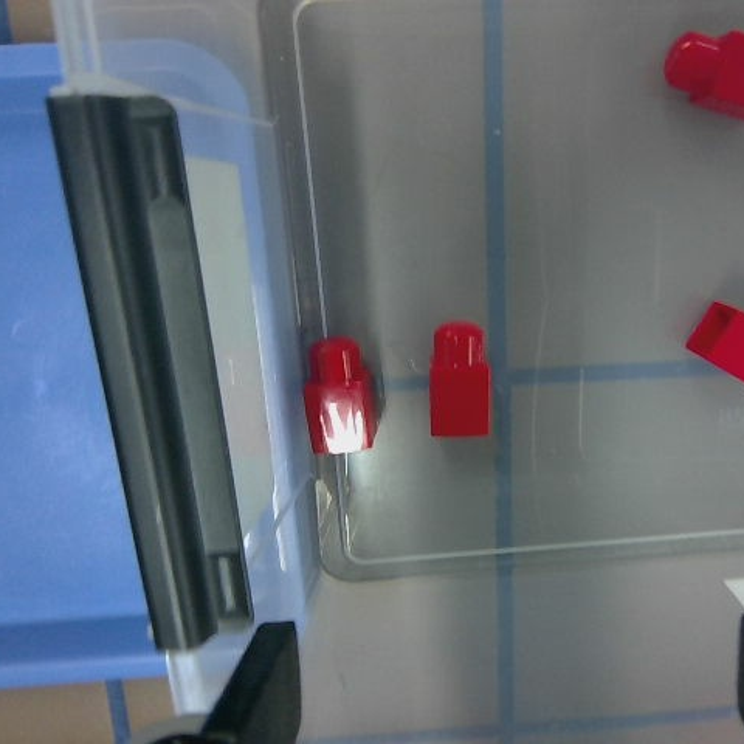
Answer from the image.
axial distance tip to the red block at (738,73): 0.20m
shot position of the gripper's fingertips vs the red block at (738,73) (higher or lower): lower
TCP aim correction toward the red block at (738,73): right: 0.12m, then up: 0.18m
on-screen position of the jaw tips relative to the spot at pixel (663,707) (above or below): above
